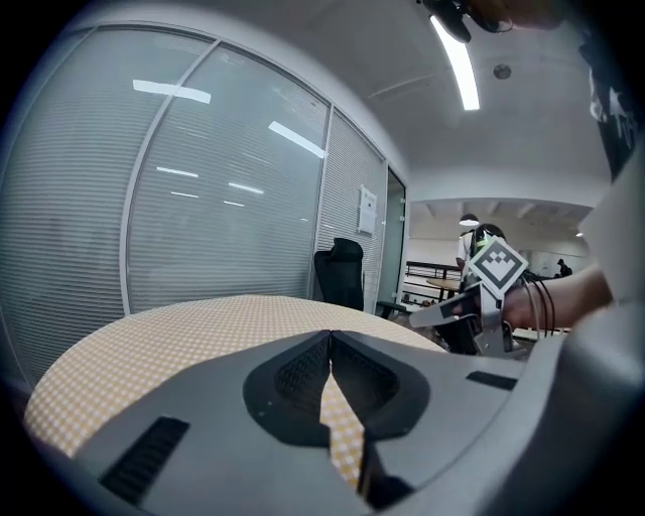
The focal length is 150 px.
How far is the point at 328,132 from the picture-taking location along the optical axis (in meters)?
1.070

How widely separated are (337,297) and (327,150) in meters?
1.147

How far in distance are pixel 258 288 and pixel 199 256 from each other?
36.9cm

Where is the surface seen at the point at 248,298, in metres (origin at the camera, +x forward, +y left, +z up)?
(0.659, 0.354, -0.197)

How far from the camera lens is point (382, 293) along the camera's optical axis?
231.4 centimetres

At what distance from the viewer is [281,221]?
908 millimetres

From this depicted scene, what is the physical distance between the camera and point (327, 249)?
1186mm

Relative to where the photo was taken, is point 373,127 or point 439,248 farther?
point 439,248

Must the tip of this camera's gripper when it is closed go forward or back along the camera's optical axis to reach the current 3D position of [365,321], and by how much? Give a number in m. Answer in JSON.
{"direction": "forward", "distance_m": 0.444}

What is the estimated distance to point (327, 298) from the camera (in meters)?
0.964

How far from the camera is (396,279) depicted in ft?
8.177

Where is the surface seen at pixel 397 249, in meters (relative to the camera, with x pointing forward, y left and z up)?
(2.454, -1.258, 0.128)

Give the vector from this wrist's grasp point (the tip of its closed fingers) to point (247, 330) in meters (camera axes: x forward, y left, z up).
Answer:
(0.296, 0.238, -0.168)

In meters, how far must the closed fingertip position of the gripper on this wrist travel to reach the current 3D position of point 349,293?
1.054

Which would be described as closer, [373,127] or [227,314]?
[227,314]

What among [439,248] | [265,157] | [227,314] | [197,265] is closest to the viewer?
[227,314]

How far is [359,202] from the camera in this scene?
143.9 centimetres

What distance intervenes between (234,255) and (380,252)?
1.596m

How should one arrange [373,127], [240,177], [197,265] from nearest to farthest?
[197,265] → [240,177] → [373,127]

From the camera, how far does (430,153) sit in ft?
6.969

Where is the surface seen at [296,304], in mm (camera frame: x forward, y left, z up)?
(678, 125, -222)

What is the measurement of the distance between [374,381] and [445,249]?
3691 millimetres

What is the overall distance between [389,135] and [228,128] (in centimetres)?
230.6

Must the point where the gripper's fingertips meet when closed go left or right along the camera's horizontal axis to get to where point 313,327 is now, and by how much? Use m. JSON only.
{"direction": "left", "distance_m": 0.042}

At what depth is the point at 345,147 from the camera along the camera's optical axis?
1.237 meters

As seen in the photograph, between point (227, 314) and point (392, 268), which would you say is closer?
point (227, 314)

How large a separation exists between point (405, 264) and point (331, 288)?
203.1 cm
